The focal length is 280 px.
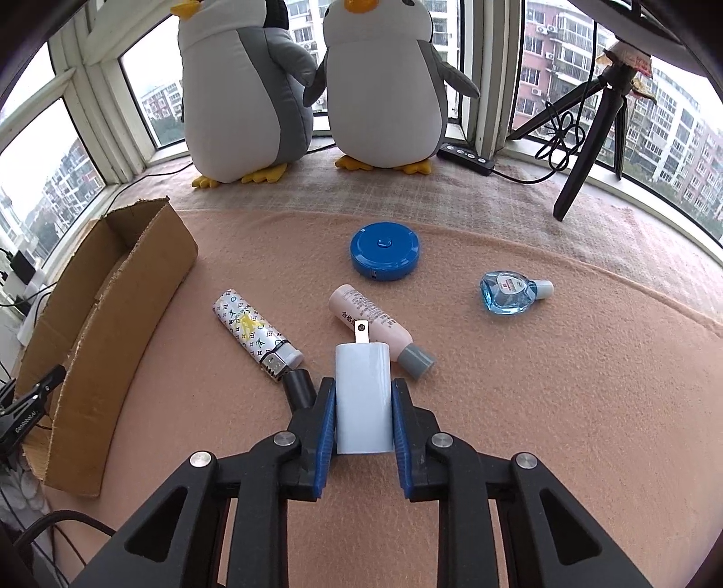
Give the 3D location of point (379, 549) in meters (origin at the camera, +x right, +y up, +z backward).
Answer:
(0.008, -0.121, -0.106)

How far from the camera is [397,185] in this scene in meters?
0.256

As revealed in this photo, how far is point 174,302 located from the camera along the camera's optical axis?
0.663ft

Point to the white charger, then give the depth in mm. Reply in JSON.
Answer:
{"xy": [364, 398], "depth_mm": 105}

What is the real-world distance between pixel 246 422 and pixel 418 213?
0.686 ft

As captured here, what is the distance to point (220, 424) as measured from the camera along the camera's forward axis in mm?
148

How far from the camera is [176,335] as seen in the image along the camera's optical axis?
18.5 cm

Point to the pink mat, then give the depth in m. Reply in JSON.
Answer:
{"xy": [565, 385], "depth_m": 0.139}

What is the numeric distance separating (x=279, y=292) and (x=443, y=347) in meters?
0.120

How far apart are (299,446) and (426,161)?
28.6 centimetres

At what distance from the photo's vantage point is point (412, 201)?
0.240 m

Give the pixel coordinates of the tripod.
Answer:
(597, 135)

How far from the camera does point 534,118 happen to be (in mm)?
218

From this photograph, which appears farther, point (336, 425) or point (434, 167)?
point (434, 167)

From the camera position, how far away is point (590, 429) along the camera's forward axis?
0.396 feet

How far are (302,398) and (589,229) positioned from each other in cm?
30.6

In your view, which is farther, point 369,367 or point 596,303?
point 596,303

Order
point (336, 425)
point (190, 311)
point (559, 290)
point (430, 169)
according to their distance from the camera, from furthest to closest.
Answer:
point (430, 169) > point (190, 311) > point (559, 290) > point (336, 425)

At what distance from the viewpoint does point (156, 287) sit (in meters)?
0.179

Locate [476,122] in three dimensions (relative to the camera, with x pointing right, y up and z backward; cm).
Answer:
(13.6, 22.9, -25.6)
